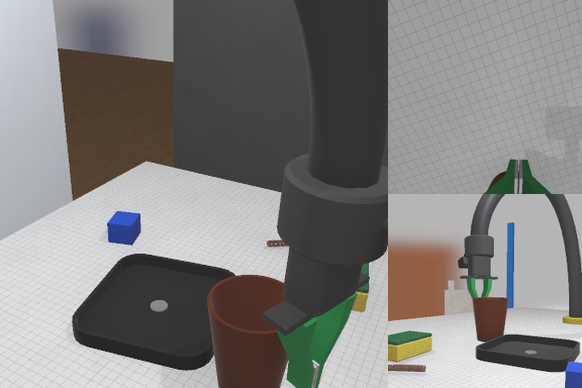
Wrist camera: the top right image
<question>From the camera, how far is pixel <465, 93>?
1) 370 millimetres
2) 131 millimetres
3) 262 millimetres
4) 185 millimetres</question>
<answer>4) 185 millimetres</answer>
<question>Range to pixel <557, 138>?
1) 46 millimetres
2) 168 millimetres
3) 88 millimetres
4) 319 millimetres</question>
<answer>2) 168 millimetres</answer>
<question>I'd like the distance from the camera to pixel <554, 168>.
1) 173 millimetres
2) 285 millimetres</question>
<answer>1) 173 millimetres</answer>
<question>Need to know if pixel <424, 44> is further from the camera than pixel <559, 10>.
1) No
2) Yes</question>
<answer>2) Yes</answer>
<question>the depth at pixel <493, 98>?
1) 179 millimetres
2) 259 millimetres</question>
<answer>1) 179 millimetres</answer>
